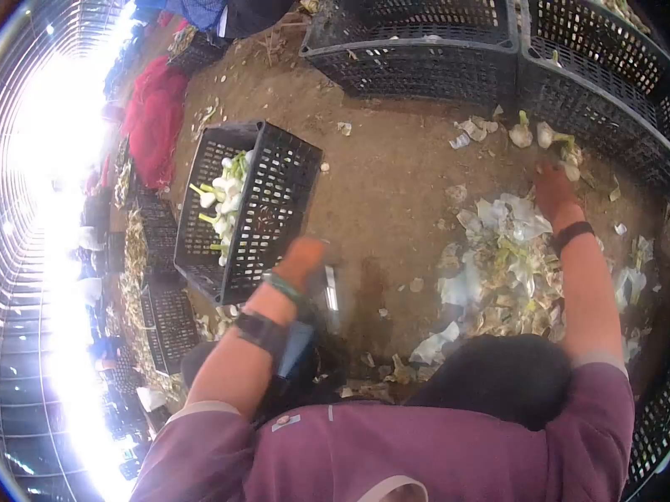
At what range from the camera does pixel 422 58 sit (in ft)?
1.178

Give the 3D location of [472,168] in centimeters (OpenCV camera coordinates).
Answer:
(29.1, -17.7, 47.2)

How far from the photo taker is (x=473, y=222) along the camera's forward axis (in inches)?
18.88

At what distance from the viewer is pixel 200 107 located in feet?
3.673

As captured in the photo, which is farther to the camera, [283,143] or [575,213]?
[283,143]

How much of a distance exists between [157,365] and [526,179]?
69.24 inches

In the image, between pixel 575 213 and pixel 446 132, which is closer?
pixel 575 213

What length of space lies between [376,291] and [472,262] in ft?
0.787

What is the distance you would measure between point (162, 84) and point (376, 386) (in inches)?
87.29

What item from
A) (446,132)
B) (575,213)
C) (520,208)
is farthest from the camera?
(446,132)

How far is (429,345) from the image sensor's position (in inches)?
20.46

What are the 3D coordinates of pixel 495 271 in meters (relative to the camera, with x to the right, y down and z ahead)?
(0.313, 0.039, 0.429)

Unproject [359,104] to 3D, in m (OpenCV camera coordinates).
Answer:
(0.066, -0.395, 0.614)

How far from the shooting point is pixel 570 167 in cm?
32.5

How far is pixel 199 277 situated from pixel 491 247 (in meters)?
0.713

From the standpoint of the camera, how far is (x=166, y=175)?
1352 millimetres

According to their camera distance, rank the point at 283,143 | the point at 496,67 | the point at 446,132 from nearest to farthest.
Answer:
the point at 496,67 < the point at 446,132 < the point at 283,143

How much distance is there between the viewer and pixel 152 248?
1.010 m

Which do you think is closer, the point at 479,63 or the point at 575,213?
the point at 575,213

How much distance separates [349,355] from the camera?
653mm

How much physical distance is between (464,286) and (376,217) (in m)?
0.257

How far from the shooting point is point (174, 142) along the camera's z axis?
1311mm

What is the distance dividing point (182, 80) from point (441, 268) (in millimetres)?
1943
